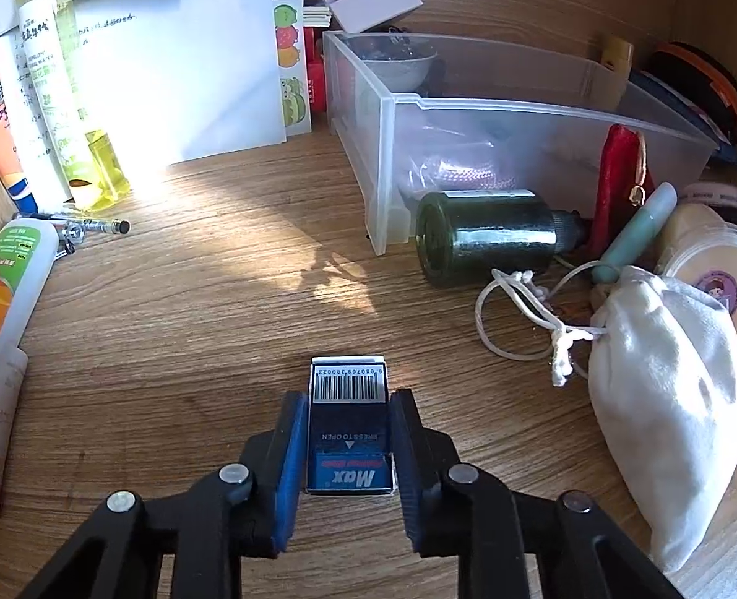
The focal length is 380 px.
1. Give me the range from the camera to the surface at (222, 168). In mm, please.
239 mm
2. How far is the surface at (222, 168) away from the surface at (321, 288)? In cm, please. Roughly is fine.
14 cm
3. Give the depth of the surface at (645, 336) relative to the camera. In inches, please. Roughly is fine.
4 in
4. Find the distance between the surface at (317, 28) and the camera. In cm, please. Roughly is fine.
22 cm
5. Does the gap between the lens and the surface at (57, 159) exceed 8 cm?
yes
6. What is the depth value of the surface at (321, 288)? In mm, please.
168 mm
